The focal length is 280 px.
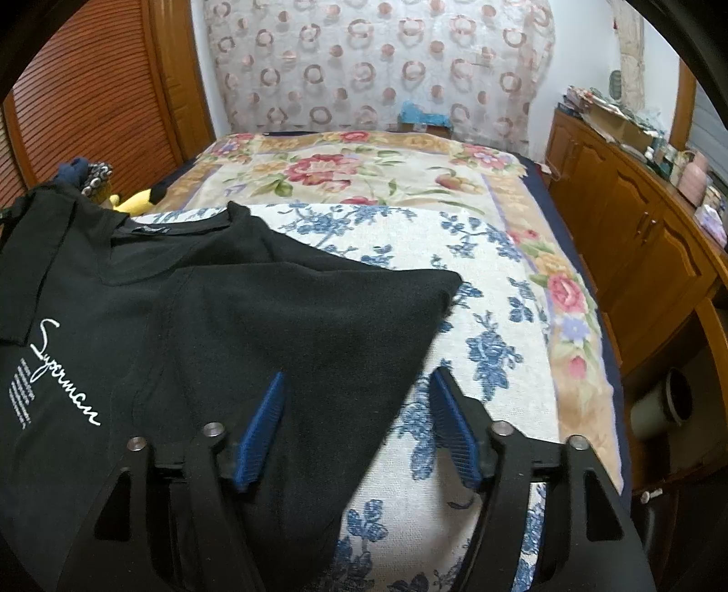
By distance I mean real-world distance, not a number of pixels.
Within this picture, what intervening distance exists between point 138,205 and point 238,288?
70.4cm

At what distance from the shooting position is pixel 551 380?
0.373 feet

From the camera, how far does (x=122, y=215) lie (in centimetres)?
23.5

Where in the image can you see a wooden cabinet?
(637, 219)

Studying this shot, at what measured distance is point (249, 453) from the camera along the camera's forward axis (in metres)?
0.067

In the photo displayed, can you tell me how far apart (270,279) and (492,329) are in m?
0.123

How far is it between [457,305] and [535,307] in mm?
50

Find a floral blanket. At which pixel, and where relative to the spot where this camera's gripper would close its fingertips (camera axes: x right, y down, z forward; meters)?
(364, 173), offset (0.024, -0.441, 0.697)

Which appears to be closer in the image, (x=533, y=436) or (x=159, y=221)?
(x=533, y=436)

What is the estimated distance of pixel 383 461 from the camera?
10.0 cm

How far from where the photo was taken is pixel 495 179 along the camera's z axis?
81.3 cm

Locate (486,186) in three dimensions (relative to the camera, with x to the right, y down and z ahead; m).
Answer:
(0.411, -0.363, 0.770)

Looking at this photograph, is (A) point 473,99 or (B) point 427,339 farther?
(A) point 473,99

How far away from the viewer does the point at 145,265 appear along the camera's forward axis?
0.176 m

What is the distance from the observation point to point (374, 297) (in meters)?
0.136

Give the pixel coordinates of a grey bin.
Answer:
(664, 401)

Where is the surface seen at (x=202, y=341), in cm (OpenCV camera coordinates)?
(-8.0, 2.0, 12.8)

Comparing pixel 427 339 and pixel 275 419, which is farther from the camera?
pixel 427 339

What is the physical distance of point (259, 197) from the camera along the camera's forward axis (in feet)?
2.484

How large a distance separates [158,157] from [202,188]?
0.383m

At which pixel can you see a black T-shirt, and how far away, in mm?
(219, 319), 135 mm

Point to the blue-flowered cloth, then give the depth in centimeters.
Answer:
[478, 283], 15.7 centimeters
